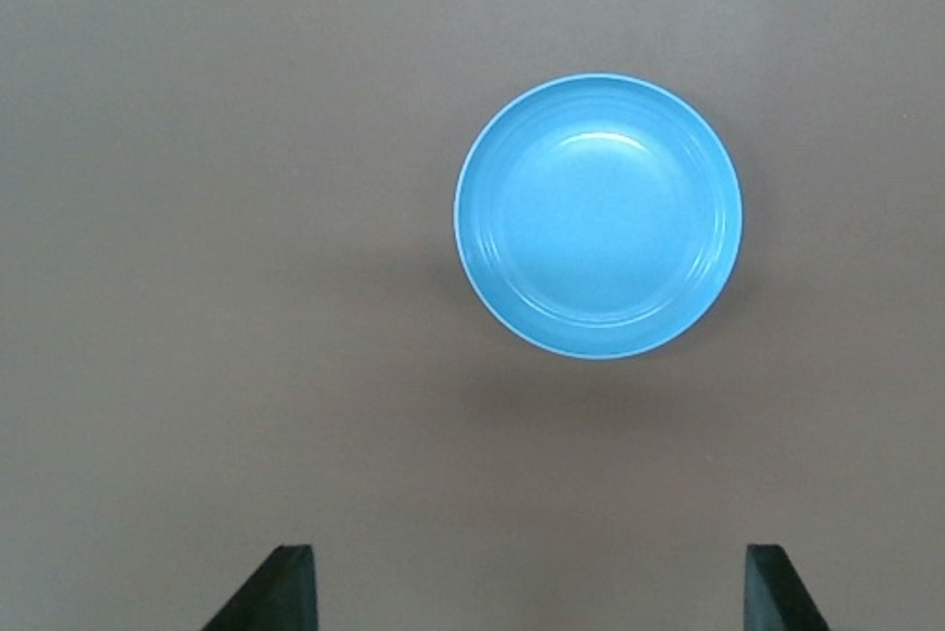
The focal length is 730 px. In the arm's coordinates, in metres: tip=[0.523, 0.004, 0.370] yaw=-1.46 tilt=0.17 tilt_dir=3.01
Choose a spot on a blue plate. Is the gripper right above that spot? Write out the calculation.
Blue plate: at (601, 217)
Spot straight below the gripper: (584, 240)
Gap right in the picture ≈ 0.012 m
Gap up in the picture ≈ 0.016 m
Picture right, in the arm's axes = (cos(yaw), sin(yaw)) = (cos(-1.46), sin(-1.46)) = (0.111, -0.994)
Picture up, in the arm's axes = (-sin(yaw), cos(yaw)) = (0.994, 0.111)
Move = gap right × picture right + gap up × picture up = 0.012 × (0.111, -0.994) + 0.016 × (0.994, 0.111) = (0.017, -0.010) m
Target = tip + move = (0.523, 0.004) + (0.017, -0.010) = (0.540, -0.006) m
Distance to move = √(0.017² + (-0.010)²) = 0.01972 m
Lined up (within 0.02 m)? 0.01972 < 0.02, so yes
